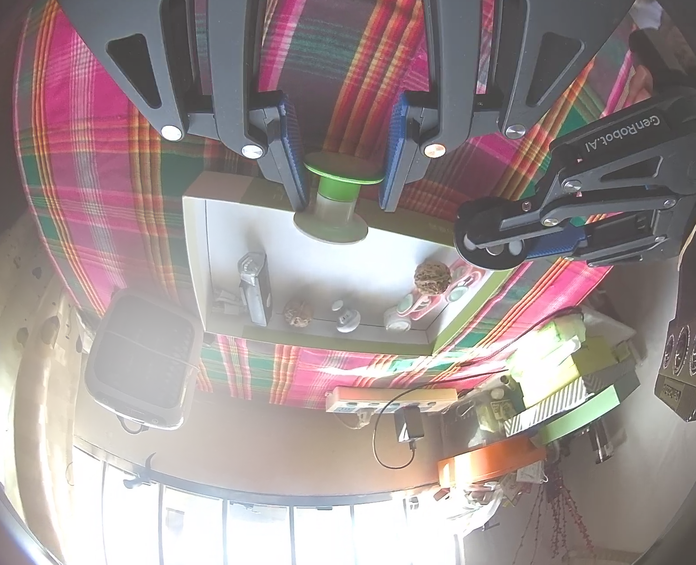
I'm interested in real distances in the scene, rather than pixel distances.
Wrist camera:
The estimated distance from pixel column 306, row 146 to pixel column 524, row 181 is 6.6 inches.
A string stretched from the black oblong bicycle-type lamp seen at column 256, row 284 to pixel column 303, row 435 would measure 18.8 inches.
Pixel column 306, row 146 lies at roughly 6.0 inches from the camera.
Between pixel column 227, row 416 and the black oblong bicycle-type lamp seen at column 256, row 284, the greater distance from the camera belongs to pixel column 227, row 416.
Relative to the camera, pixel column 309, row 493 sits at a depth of 17.8 inches.
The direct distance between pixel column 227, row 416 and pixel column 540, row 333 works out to 24.1 inches.
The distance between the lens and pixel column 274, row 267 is 8.8 inches.
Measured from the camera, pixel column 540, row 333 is 13.5 inches away.
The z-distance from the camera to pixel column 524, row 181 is 6.8 inches.
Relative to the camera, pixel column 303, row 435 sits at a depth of 21.0 inches.
